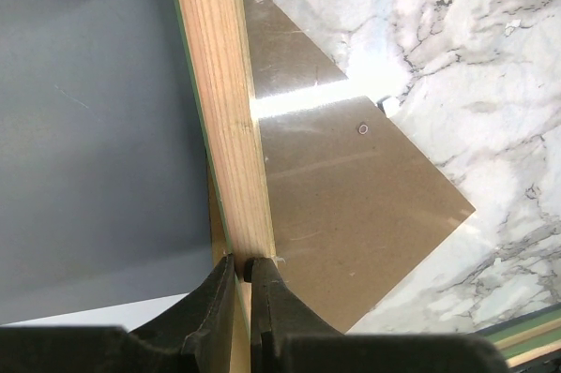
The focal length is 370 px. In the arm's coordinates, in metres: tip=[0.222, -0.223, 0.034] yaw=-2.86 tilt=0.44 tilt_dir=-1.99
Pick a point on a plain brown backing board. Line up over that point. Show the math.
Plain brown backing board: pixel (361, 204)
Spot straight below the gripper: (235, 238)
Offset right in the picture ~ 0.063 m
Offset up in the picture ~ 0.007 m
Picture right, in the arm's axes = (cos(yaw), sin(yaw)) = (cos(-2.86), sin(-2.86)) = (-0.961, -0.278)
Picture up, in the arm's axes = (-sin(yaw), cos(yaw)) = (0.278, -0.961)
Move = offset right * picture right + offset up * picture up = 0.063 * (-0.961, -0.278) + 0.007 * (0.278, -0.961) = (-0.059, -0.024) m
Target = tip + move = (0.222, -0.223) + (-0.059, -0.024) = (0.163, -0.247) m
Distance to move = sqrt((-0.059)**2 + (-0.024)**2) = 0.064 m
Already lined up (within 0.02 m)? 0.064 >= 0.02, so no
